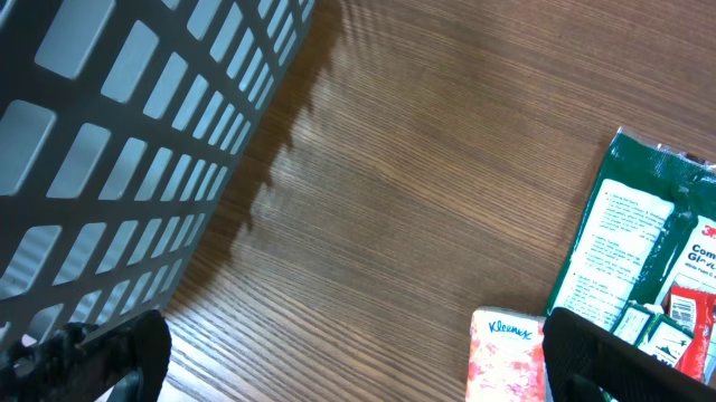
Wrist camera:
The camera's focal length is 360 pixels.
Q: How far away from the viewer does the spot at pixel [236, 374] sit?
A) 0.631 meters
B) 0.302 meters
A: B)
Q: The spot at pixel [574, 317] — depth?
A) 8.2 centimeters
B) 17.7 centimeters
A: A)
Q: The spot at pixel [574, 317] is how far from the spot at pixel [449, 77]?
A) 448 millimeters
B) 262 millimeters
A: B)
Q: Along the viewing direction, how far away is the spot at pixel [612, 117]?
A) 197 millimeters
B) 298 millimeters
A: B)
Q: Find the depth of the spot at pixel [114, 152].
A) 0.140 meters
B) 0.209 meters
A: A)
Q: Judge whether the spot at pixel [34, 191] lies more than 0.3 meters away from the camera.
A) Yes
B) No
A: B)
